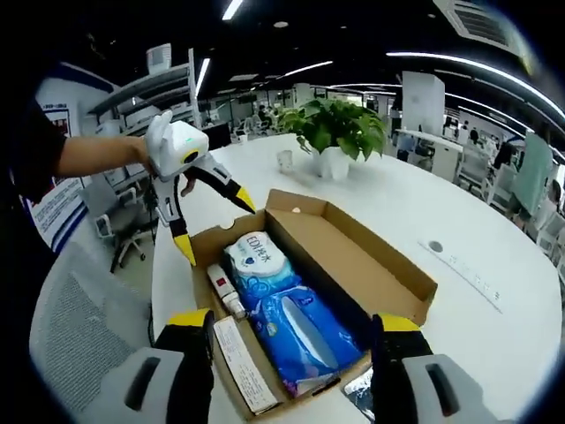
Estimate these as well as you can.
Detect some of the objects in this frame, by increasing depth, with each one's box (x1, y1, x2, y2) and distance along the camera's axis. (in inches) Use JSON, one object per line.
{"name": "long white box", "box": [214, 316, 277, 414], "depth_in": 5.2}
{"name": "blue wipes package", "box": [251, 285, 362, 397], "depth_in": 7.0}
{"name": "open cardboard box", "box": [192, 190, 437, 420], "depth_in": 9.6}
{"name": "blue wipes package", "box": [225, 231, 301, 310], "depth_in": 10.1}
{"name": "white bottle", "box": [207, 264, 246, 320], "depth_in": 11.2}
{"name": "green potted plant", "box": [278, 99, 386, 179], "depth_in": 20.7}
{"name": "grey office chair", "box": [244, 117, 255, 134], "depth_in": 207.4}

